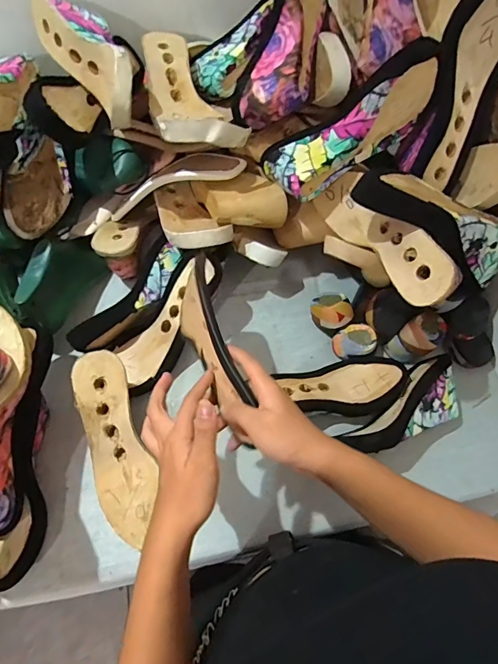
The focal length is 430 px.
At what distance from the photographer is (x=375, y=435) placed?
19.93 inches

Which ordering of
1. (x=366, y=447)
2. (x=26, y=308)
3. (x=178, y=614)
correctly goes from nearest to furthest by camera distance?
(x=178, y=614) → (x=366, y=447) → (x=26, y=308)

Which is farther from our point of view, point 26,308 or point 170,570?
point 26,308

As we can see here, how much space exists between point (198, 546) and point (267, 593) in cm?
18.8

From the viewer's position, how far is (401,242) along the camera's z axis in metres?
0.475

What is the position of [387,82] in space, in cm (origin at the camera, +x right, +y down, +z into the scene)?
(15.3, -27.6, 47.3)

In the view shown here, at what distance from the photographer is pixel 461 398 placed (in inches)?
23.97

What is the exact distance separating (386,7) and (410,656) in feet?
2.145

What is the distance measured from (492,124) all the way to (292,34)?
275 millimetres

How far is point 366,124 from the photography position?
1.632 ft

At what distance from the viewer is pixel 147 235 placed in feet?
2.366

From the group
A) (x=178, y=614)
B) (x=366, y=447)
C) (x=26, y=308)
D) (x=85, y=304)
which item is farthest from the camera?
(x=85, y=304)

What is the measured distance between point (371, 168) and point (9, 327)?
0.524m

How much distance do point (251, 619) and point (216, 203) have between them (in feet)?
1.470

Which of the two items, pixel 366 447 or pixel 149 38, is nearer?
pixel 366 447

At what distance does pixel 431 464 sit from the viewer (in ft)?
1.889

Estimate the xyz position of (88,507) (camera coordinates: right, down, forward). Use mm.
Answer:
(-200, 219, 534)

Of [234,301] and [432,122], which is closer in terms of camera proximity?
[432,122]

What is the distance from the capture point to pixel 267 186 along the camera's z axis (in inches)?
22.35

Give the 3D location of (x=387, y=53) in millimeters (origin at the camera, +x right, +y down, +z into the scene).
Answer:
(163, -327, 504)

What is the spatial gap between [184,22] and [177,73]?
0.133 m

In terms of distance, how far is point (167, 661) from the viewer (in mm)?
299

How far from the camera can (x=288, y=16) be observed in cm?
52.2
